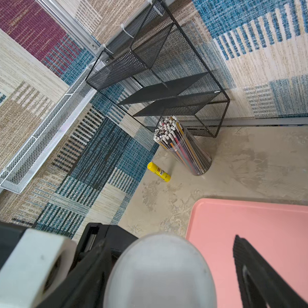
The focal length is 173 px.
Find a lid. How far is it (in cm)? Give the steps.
Location: (159, 274)
Opposite edges: (112, 270), (210, 270)
Apparent size = 210 − 112 = 98 px
Physical size ≈ 5.4 cm
Depth = focal length × physical size ÷ apparent size = 173 × 5.4 ÷ 98 = 9.5 cm
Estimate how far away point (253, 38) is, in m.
0.37
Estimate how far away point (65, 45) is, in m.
0.59
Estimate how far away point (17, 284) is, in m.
0.08
